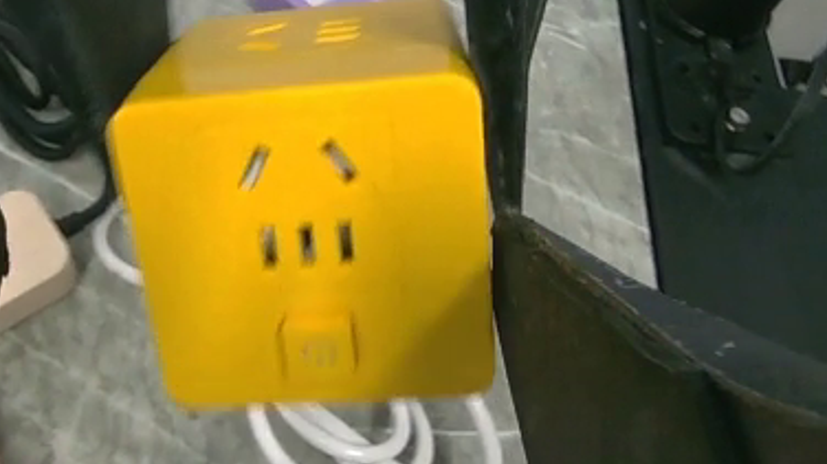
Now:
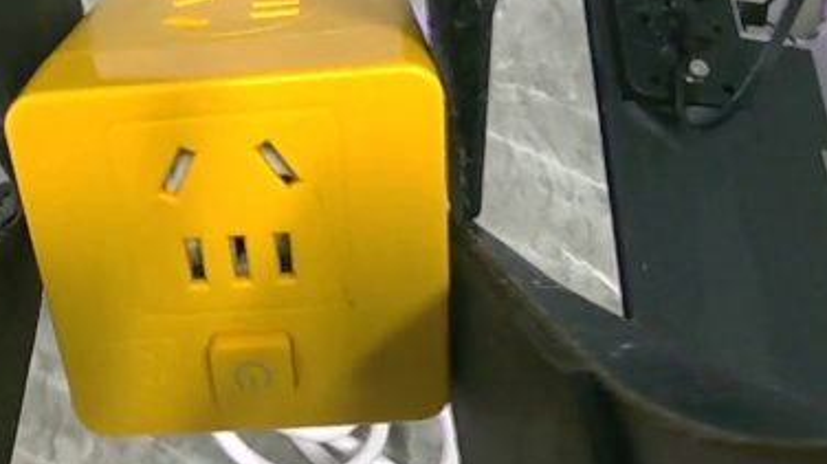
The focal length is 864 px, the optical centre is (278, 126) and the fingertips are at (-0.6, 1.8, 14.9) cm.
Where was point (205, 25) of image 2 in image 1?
[277, 48]
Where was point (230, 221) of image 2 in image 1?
[298, 213]
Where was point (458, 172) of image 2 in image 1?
[497, 174]
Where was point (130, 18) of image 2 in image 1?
[213, 43]
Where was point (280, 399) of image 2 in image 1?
[341, 377]
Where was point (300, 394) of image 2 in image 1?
[359, 373]
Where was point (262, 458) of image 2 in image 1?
out of view
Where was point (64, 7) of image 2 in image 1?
[157, 34]
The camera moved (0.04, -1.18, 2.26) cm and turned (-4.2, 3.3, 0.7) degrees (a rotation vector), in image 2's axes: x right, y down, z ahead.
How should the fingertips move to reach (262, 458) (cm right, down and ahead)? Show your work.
Same point in image 1: out of view, so can't triangulate
Estimated depth ≈ 31.1 cm
Right of the camera = (x - centre x) * depth / focal length = (262 - 278) * 31.1 / 864 = -0.6 cm
Down from the camera = (y - centre y) * depth / focal length = (458 - 126) * 31.1 / 864 = 12.0 cm
Offset = (right, down, depth) - fingertips = (-0.6, 12.0, 31.1) - (-0.6, 1.8, 14.9) = (0.0, 10.2, 16.2) cm
Between the fingers? no
